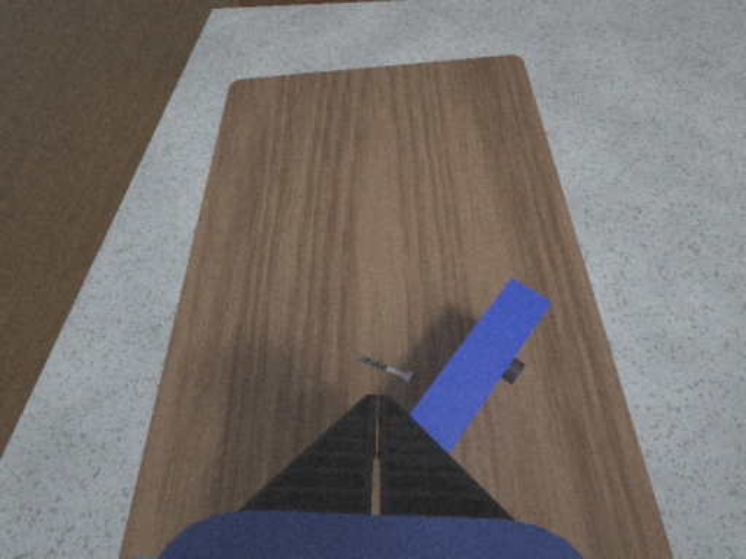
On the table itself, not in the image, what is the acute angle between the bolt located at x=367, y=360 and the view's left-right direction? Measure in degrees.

23

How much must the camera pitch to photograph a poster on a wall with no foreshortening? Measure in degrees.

63

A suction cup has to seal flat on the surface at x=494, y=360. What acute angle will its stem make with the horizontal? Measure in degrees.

90

